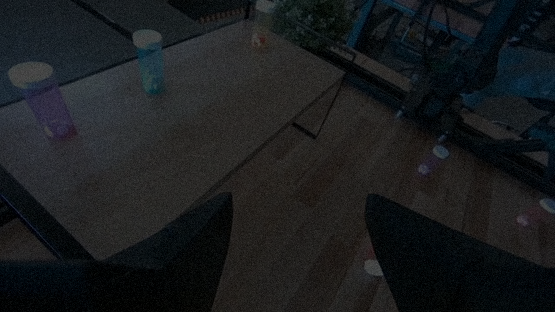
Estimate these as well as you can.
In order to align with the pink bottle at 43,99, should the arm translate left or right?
Left
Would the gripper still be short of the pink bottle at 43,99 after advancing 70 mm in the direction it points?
Yes
